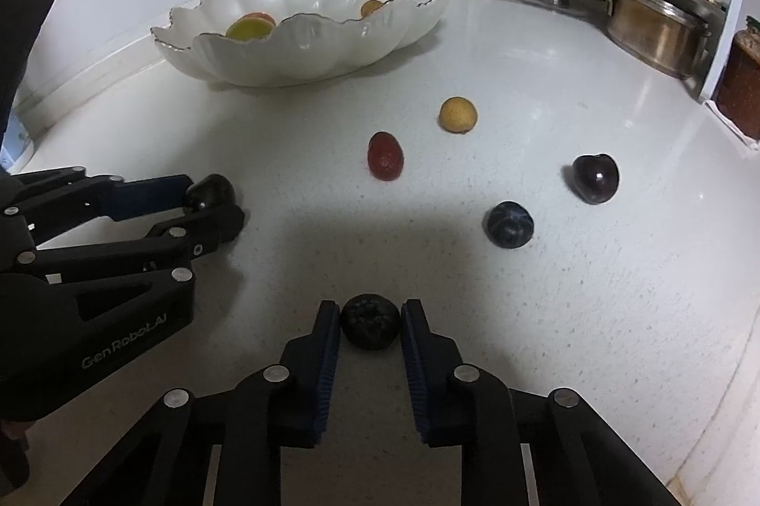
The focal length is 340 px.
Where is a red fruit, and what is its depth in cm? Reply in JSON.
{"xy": [384, 150], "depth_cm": 17.2}
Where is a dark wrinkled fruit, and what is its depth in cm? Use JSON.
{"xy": [369, 317], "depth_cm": 11.7}
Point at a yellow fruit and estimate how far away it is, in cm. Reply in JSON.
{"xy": [457, 116], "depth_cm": 18.8}
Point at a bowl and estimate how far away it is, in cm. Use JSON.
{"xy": [320, 40], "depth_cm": 18.6}
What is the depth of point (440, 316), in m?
0.129
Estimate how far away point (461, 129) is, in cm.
19.3
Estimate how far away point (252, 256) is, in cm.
15.3
